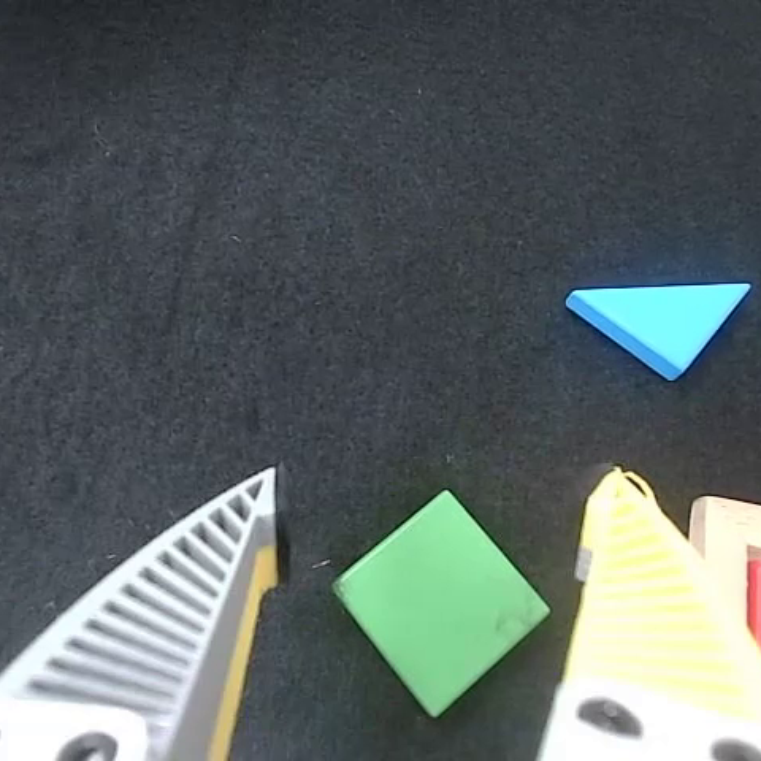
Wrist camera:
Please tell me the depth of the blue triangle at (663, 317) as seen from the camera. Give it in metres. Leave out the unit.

0.187

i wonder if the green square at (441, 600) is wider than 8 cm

No

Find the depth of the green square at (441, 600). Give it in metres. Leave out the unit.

0.161

